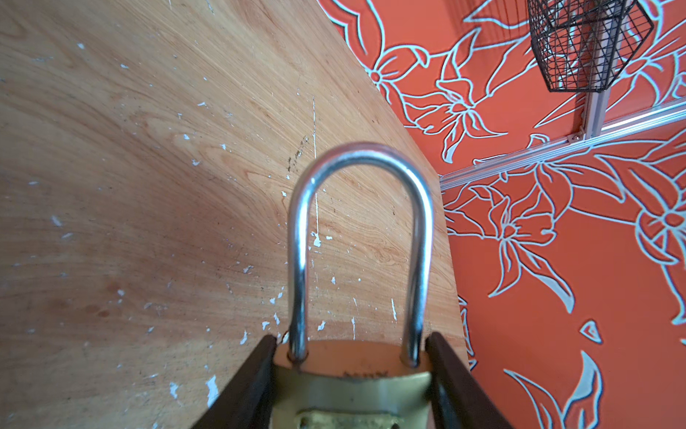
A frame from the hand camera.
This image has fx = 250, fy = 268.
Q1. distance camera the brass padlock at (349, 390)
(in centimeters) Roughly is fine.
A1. Roughly 7 centimeters.

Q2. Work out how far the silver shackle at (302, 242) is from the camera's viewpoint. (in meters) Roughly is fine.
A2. About 0.08 meters.

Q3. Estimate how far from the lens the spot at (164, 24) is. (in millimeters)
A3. 180 millimeters or so.

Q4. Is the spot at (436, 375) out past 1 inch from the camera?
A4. yes

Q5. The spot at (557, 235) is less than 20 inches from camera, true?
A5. no

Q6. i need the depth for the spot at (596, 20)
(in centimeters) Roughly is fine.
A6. I'd say 38 centimeters.

